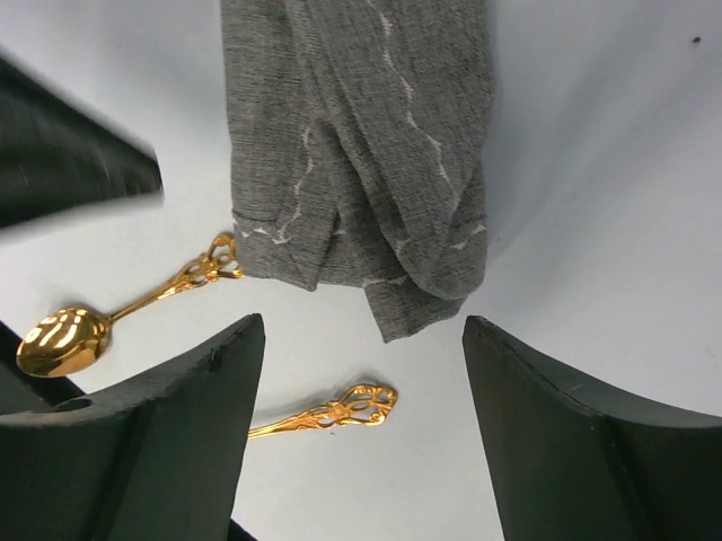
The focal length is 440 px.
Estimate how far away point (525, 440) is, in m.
0.093
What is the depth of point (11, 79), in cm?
14.2
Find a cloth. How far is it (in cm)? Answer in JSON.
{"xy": [359, 98], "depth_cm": 16.8}
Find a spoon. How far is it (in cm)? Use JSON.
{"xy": [69, 340], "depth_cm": 29.3}
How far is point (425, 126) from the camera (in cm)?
17.2
